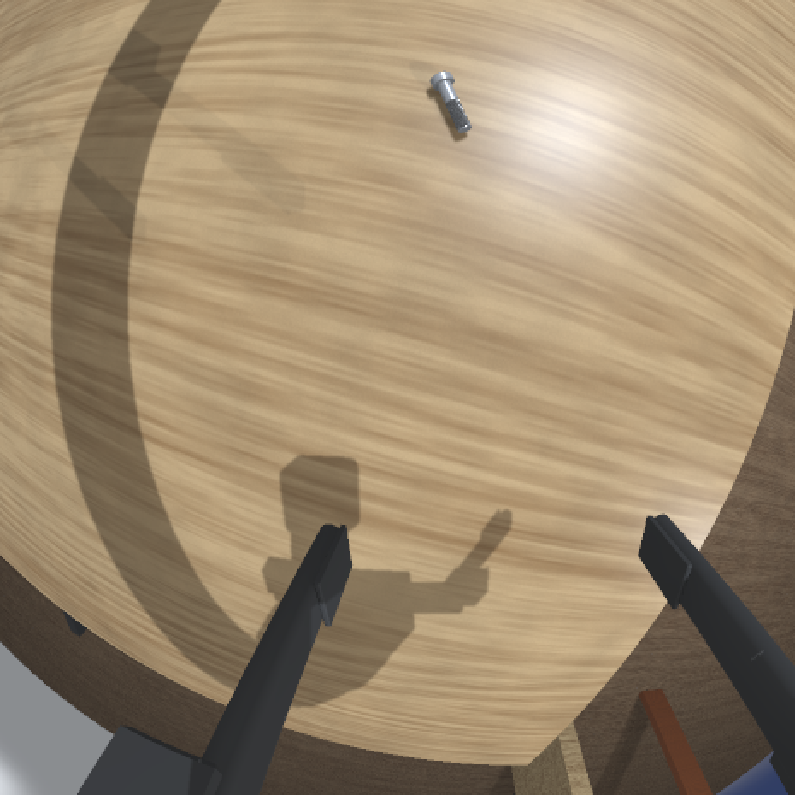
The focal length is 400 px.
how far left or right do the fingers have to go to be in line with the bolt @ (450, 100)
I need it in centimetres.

1.2 cm left

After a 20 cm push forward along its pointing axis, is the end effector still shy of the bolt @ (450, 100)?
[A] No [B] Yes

A

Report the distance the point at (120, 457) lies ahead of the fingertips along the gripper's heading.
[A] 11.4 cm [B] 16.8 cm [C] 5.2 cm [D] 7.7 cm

D

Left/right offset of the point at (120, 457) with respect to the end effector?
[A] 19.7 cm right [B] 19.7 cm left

B

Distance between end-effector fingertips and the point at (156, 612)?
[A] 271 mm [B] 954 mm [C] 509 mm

A

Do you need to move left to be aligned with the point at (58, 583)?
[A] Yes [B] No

A

